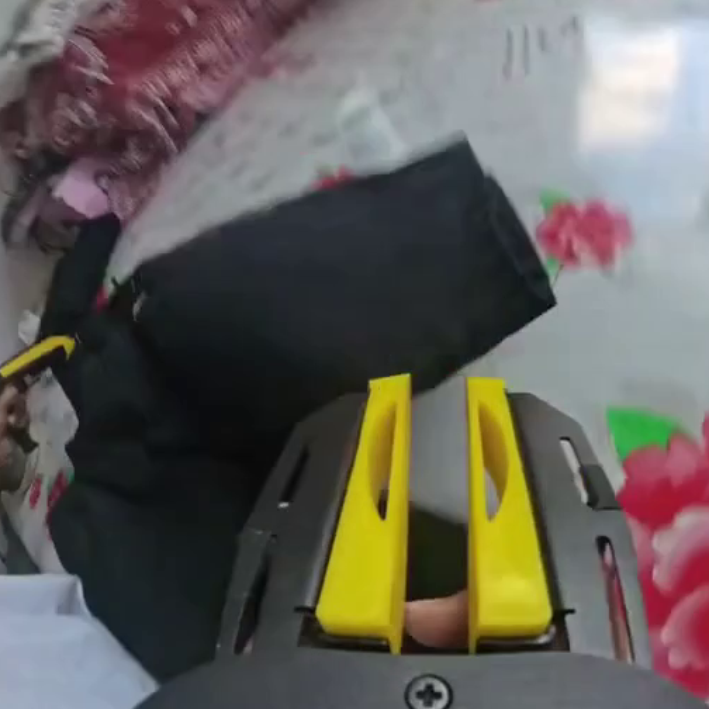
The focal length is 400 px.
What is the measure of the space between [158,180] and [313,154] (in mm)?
533

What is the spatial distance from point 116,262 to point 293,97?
0.478 m

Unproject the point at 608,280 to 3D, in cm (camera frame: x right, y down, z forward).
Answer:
(17.0, -5.4, 23.1)

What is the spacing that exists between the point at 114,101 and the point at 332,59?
46.4 cm

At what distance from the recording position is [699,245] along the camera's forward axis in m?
0.203

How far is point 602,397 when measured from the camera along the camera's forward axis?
203 millimetres

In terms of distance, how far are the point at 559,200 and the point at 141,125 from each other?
2.837 feet

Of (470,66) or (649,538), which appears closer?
(649,538)

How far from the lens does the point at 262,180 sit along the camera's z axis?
21.55 inches

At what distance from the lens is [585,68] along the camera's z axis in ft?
1.112

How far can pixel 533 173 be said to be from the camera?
30.5 cm

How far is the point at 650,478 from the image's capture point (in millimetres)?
168

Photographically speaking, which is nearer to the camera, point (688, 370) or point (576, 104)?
point (688, 370)

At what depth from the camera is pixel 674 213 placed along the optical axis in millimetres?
223

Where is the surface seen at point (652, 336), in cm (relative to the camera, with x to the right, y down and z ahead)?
(18.2, -1.5, 20.0)

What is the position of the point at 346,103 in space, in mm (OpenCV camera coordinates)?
(-23, -377, 539)

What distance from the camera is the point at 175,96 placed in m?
0.774

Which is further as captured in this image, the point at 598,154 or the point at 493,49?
the point at 493,49

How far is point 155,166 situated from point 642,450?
103.3cm

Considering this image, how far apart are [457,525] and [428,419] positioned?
73 mm

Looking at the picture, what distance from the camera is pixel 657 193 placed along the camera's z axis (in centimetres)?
23.6

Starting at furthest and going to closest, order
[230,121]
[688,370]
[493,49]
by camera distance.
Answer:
[230,121] > [493,49] > [688,370]

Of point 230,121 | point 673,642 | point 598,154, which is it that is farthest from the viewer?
point 230,121
